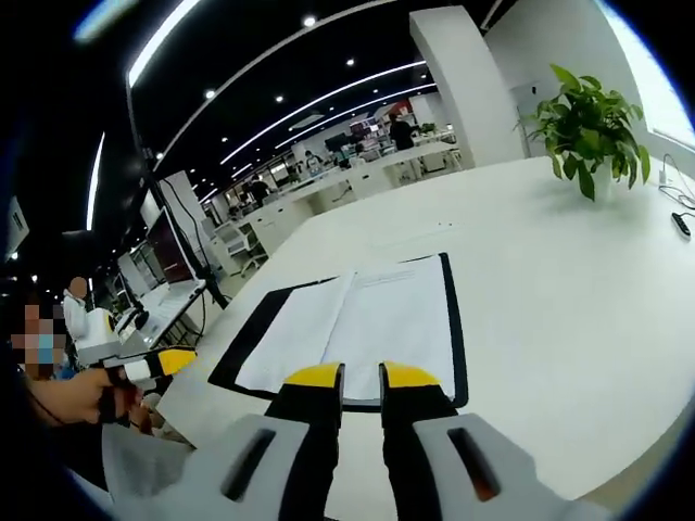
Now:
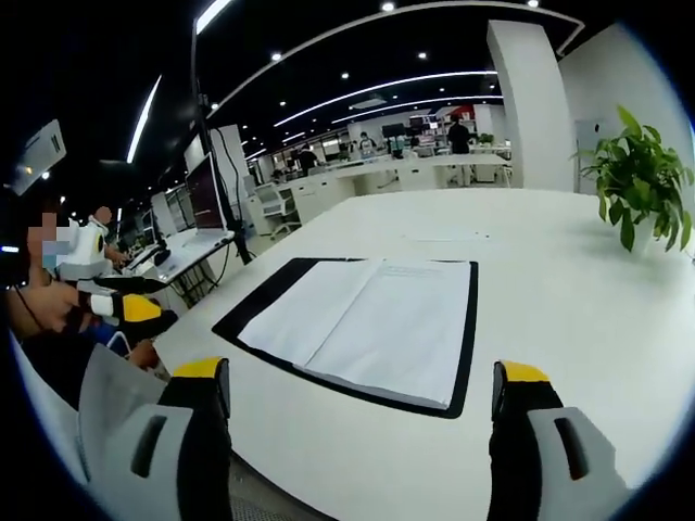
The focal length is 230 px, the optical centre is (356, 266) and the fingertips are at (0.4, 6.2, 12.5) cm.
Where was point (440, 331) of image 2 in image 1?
[427, 329]
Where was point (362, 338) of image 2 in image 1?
[353, 354]
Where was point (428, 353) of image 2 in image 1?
[420, 352]
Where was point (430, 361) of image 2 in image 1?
[425, 360]
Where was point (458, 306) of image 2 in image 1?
[438, 300]
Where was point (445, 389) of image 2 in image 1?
[446, 381]
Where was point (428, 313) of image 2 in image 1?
[410, 314]
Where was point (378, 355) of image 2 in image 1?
[373, 366]
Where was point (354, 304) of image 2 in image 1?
[338, 323]
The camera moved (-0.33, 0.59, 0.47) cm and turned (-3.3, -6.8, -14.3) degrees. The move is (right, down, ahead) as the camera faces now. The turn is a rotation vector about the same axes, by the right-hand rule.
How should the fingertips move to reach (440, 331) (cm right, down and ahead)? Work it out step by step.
In image 1: (427, 329)
Lens distortion: small
Corrected for the turn = (427, 329) rotated by (3.3, 6.8, 14.3) degrees = (440, 337)
Shift in y = 337 - 331 = 6 px, too small to triangulate
Depth ~ 28.0 cm
Right of the camera ~ 11.0 cm
Down from the camera ~ 8.6 cm
From the fingertips = (right, down, depth) - fingertips = (11.0, 8.6, 28.0) - (0.4, 6.2, 12.5) = (10.6, 2.4, 15.5) cm
Between the fingers? no
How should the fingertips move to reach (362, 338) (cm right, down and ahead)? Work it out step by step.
In image 1: (353, 354)
Lens distortion: small
Corrected for the turn = (353, 354) rotated by (3.3, 6.8, 14.3) degrees = (360, 339)
Shift in x = 360 - 362 = -2 px, too small to triangulate
Depth ~ 30.6 cm
Right of the camera ~ 0.7 cm
Down from the camera ~ 9.9 cm
From the fingertips = (right, down, depth) - fingertips = (0.7, 9.9, 30.6) - (0.4, 6.2, 12.5) = (0.3, 3.7, 18.1) cm
Between the fingers? no
